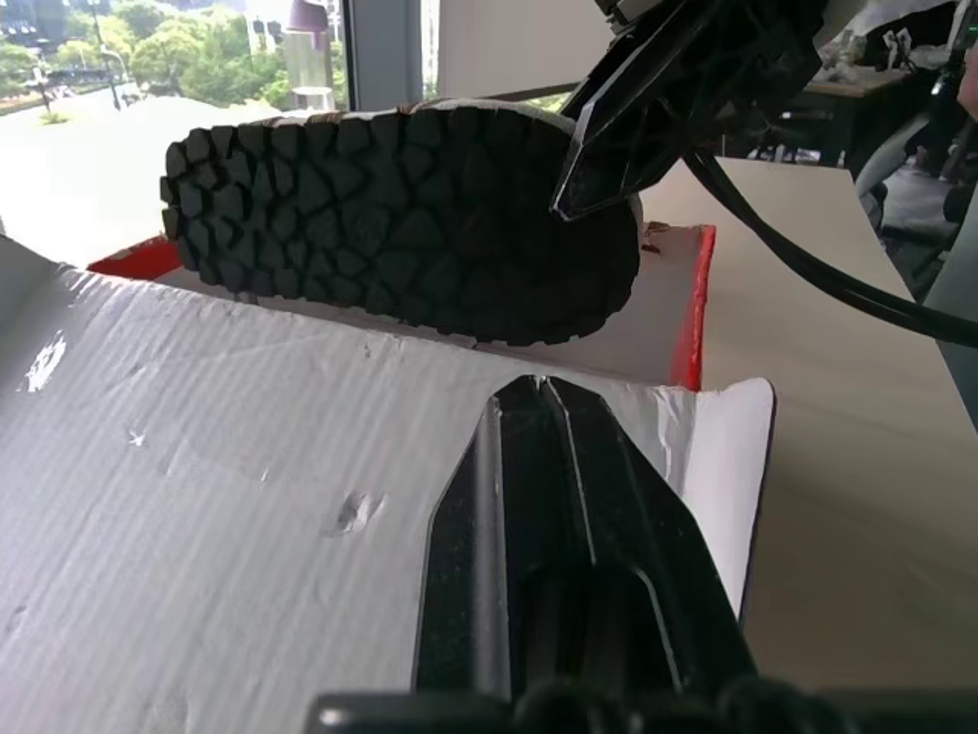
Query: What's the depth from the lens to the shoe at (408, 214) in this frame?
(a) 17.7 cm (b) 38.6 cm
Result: (a) 17.7 cm
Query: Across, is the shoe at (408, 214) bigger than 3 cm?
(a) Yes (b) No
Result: (a) Yes
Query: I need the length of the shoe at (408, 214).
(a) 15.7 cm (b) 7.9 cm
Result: (a) 15.7 cm
